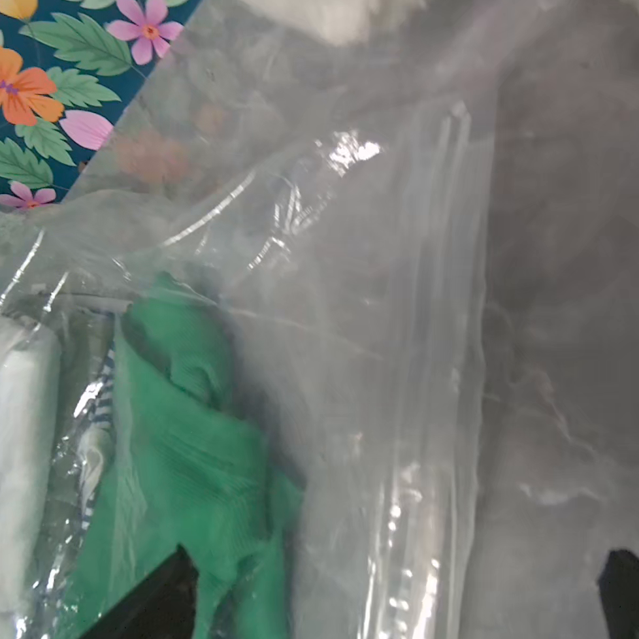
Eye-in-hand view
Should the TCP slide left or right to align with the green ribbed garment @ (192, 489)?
Easy: left.

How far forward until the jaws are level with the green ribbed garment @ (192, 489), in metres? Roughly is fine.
Looks like 0.09 m.

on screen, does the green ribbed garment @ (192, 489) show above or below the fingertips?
In the photo, the green ribbed garment @ (192, 489) is above the fingertips.

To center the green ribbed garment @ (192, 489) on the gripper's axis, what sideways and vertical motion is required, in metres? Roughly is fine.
It's 0.09 m left and 0.07 m down.

